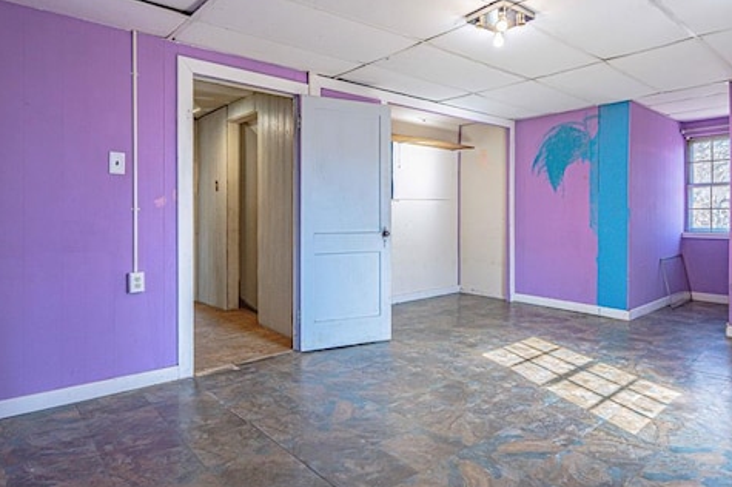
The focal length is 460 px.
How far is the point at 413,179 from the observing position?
6424 mm

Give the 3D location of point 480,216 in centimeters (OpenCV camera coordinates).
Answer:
(168, -40, 663)

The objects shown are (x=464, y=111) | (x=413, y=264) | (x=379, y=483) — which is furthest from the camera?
(x=413, y=264)

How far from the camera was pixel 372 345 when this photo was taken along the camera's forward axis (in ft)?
14.3

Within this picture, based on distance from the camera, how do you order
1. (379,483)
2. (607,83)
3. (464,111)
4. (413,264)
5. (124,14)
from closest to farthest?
(379,483)
(124,14)
(607,83)
(464,111)
(413,264)

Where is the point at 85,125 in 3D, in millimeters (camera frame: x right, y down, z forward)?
(-1803, -777, 3178)

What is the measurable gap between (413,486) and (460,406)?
91 centimetres

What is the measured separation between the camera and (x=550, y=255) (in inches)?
228

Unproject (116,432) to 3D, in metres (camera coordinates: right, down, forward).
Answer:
(-1.36, 1.04, 2.80)

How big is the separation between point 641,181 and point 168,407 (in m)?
5.25

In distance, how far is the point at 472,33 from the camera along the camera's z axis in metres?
3.11

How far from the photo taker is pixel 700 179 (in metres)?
6.16

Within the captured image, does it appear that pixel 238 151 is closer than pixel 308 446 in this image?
No

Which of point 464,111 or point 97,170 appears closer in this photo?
point 97,170

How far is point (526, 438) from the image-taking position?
2503 millimetres

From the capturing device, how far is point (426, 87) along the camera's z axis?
451 centimetres

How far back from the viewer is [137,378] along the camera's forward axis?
11.3 ft

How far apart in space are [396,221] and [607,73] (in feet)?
10.5

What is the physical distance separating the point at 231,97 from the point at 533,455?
16.3 ft

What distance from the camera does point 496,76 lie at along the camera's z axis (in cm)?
409

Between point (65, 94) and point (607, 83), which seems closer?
point (65, 94)

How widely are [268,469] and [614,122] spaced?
490 centimetres

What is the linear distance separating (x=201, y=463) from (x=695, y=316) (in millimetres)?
5435
